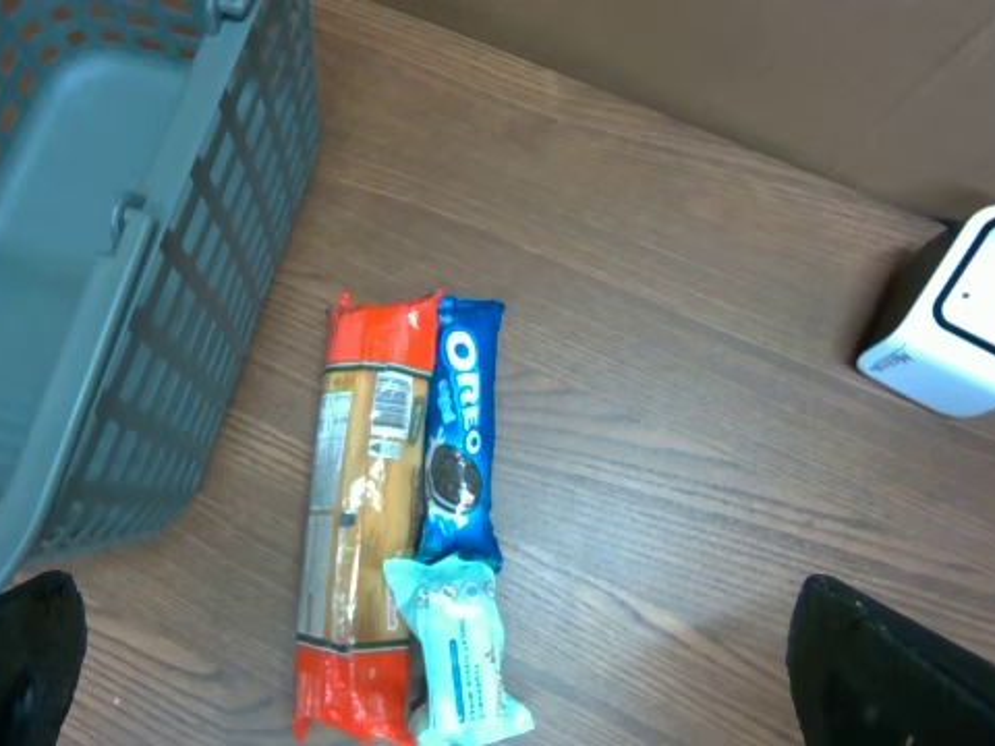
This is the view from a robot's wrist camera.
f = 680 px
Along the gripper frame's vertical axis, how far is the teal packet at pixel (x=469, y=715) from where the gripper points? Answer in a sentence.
Measured in the wrist cam image, the teal packet at pixel (x=469, y=715)'s vertical distance from the end effector's aim line is 0.296 metres down.

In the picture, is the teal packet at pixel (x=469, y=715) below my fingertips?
Yes.

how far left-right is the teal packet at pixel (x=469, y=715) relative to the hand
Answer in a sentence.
Taken left-right from the claw, the teal packet at pixel (x=469, y=715) is located 0.026 metres to the right.

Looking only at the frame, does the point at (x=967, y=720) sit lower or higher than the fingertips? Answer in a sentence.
In the frame, the point at (x=967, y=720) appears lower than the fingertips.

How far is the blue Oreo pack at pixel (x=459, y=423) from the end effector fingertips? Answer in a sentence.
The blue Oreo pack at pixel (x=459, y=423) lies roughly 0.368 metres from the fingertips.

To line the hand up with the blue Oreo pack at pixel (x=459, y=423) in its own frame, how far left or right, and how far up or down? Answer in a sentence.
Aligning the claw with the blue Oreo pack at pixel (x=459, y=423) in the gripper's own frame takes 0.022 metres to the right and 0.162 metres down.

